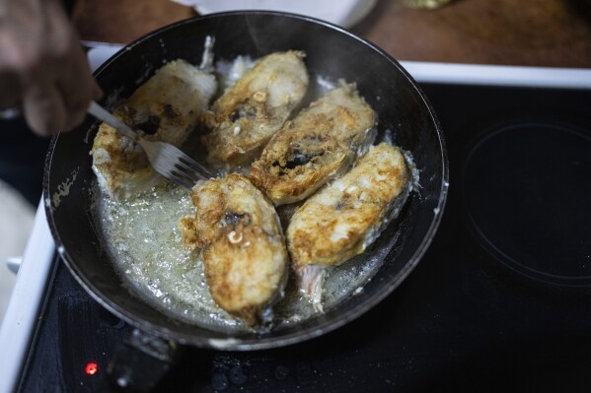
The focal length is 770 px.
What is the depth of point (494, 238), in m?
0.559
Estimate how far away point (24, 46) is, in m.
0.391
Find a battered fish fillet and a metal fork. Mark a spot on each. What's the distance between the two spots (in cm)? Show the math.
Battered fish fillet: pixel (347, 216), depth ≈ 50.7 cm
Metal fork: pixel (158, 153), depth ≈ 53.1 cm
Gap across the image ≈ 13.6 cm
Depth gap = 53.1 − 50.7 = 2.4 cm
Total distance = √(gap across the image² + depth gap²) = √(13.6² + 2.4²) = 13.8 cm
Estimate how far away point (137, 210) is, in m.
0.549
